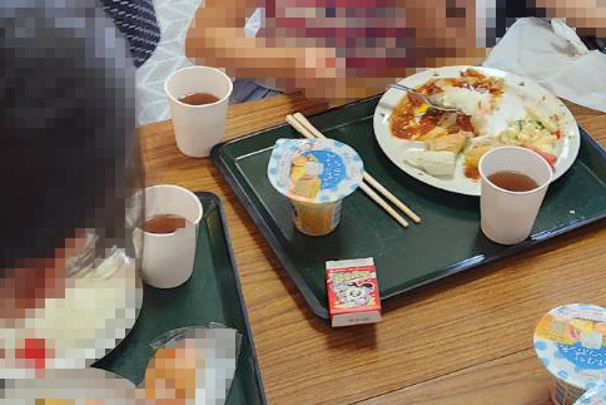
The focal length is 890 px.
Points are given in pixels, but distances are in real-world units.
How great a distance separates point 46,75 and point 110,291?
504 millimetres

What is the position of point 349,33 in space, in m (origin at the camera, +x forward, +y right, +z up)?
(1.51, 0.08, 0.29)

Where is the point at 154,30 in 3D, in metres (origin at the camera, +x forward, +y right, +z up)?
(1.71, -0.29, 0.33)

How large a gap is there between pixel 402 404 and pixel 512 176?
331mm

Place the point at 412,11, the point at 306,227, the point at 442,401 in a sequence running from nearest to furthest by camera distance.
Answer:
the point at 442,401
the point at 306,227
the point at 412,11

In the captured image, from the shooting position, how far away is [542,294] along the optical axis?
1026mm

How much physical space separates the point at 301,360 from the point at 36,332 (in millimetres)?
273

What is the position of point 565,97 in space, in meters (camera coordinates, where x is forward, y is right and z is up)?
(1.29, 0.39, 0.16)

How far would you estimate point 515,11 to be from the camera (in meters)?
1.69

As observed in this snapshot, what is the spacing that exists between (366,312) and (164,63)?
1.50m

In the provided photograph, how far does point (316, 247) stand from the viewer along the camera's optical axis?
1.08 metres

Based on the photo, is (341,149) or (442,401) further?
(341,149)

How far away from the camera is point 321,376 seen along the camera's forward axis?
3.10 ft

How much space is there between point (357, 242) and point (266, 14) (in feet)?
1.92

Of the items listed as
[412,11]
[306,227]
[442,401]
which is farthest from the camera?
[412,11]

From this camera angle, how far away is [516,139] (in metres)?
1.20

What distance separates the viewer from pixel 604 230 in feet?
3.61

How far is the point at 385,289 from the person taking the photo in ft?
3.35

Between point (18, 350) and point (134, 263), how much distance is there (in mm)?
156

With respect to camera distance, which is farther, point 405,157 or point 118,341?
point 405,157

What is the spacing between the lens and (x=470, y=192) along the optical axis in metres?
1.13

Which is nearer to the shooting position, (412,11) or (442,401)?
(442,401)

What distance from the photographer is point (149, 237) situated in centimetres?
98
